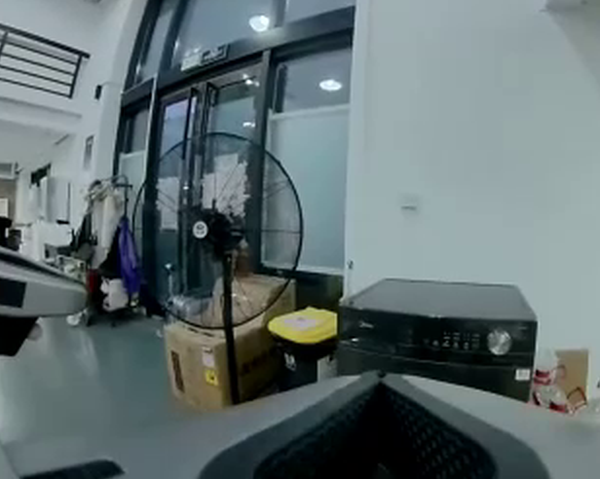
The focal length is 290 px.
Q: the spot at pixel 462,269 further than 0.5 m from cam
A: Yes.
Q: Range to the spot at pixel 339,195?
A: ~2.10 m.
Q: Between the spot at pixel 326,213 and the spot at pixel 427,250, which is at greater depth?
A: The spot at pixel 326,213.
